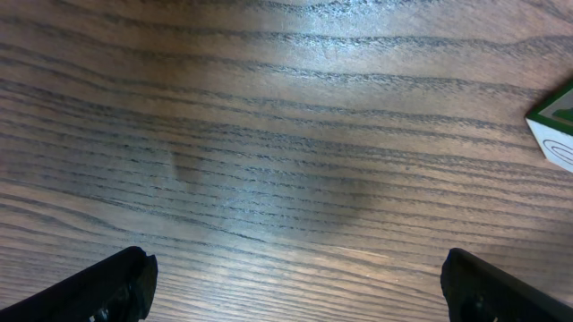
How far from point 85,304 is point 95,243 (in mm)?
67

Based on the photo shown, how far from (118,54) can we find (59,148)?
43 mm

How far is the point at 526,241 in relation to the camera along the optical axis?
158 millimetres

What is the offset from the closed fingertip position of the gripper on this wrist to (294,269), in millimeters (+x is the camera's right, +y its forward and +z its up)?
(4, 52, -21)

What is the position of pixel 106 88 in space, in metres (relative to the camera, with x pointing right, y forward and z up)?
(-0.060, 0.096, 0.025)

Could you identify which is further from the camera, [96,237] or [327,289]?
[327,289]

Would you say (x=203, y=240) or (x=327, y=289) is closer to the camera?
(x=203, y=240)

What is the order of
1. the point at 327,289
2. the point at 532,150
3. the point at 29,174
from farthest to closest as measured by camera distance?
1. the point at 327,289
2. the point at 532,150
3. the point at 29,174

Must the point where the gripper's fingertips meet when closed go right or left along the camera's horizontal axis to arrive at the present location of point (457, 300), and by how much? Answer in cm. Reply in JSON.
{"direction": "right", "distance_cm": 5.2}

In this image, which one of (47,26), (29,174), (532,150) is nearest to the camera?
(47,26)

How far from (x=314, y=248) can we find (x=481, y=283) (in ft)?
0.252

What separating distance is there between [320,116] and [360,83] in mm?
19

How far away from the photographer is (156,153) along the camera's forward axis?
0.358ft

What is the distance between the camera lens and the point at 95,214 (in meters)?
0.118

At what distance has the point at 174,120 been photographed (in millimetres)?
104

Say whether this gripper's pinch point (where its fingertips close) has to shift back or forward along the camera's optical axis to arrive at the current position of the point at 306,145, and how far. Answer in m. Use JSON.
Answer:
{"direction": "forward", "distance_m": 0.020}

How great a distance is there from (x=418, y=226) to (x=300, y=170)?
0.070 metres

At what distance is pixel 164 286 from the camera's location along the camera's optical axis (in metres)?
0.142

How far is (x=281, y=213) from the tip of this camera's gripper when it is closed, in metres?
0.036

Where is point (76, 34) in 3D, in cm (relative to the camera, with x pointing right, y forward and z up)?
(-6.5, 8.8, 3.9)

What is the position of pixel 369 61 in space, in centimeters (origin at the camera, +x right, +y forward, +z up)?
(2.9, 10.2, 3.6)

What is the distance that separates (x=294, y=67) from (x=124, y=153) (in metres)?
0.070

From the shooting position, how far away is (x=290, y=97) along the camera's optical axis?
0.105m

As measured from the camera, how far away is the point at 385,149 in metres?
0.120

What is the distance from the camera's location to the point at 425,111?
114 mm

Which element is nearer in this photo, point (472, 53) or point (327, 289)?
point (472, 53)

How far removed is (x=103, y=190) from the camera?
11.4 centimetres
